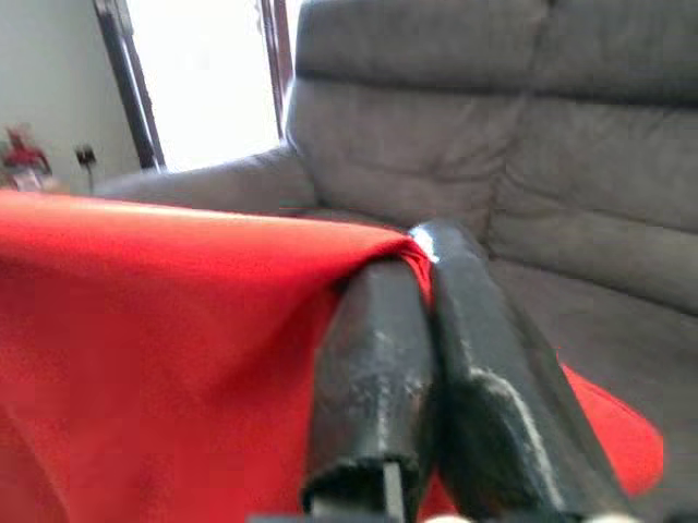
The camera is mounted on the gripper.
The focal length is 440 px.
need distance the surface at (x=185, y=279) to the surface at (x=551, y=230)
Measure in centimeters. Round it. 80 centimetres
What's the range from the camera to the surface at (x=551, y=230)? Measure in centimeters. Round it. 78 centimetres
Nearer to camera: the surface at (x=360, y=117), or the surface at (x=185, y=279)? The surface at (x=185, y=279)
Looking at this photo, would you say the surface at (x=395, y=282) is nearer to the camera than the surface at (x=348, y=50)? (yes/no) Yes
Could you check if the surface at (x=360, y=166) is closer to the camera than 190 centimetres? (yes/no) Yes
please estimate depth for the surface at (x=617, y=142)
Measure in centimeters. Round it. 71 centimetres
